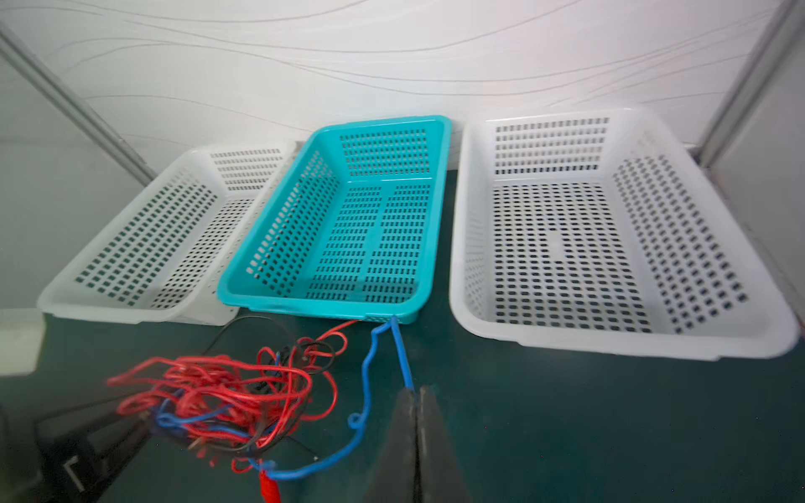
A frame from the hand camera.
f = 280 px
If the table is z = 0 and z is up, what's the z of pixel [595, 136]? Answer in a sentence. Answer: Measured up from the table, pixel [595, 136] is at 0.067m.
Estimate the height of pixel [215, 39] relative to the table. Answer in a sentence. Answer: Pixel [215, 39] is 0.257m above the table.
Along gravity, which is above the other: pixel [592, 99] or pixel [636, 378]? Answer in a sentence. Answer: The one that's higher is pixel [592, 99].
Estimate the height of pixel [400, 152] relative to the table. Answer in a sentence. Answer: Measured up from the table, pixel [400, 152] is at 0.056m.
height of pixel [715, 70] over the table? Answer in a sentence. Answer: Relative to the table, the height of pixel [715, 70] is 0.119m.
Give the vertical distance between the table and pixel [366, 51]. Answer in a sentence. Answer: Relative to the table, the height of pixel [366, 51] is 0.207m.
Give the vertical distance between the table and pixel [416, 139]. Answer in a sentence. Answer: Pixel [416, 139] is 0.076m above the table.
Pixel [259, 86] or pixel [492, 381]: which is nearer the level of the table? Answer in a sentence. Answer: The one that's lower is pixel [492, 381].
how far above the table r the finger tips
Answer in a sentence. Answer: The tool tip's height over the table is 0.246m.
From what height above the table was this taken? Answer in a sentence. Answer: The lens's height over the table is 0.349m.
